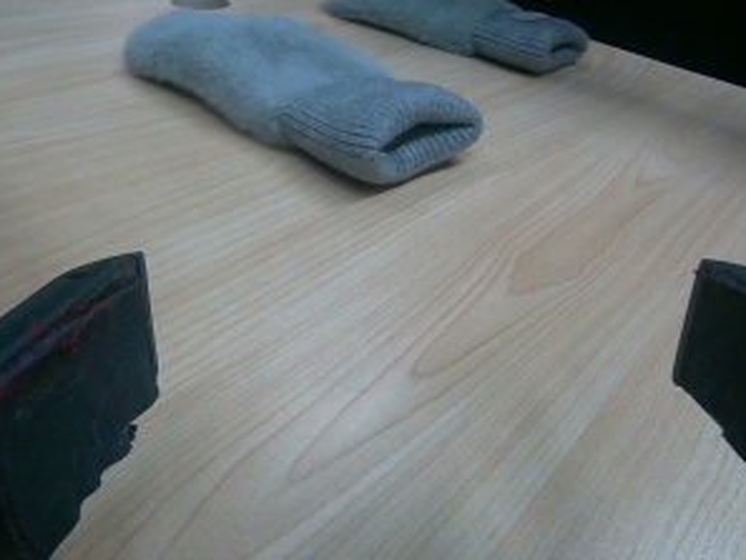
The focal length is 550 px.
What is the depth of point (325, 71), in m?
0.299
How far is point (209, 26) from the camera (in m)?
0.306
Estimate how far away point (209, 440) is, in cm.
14.3
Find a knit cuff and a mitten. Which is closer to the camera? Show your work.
Knit cuff: pixel (385, 126), depth ~ 23.9 cm
Mitten: pixel (295, 89), depth ~ 28.5 cm
Comparison: 23.9 < 28.5
Closer to the camera: knit cuff
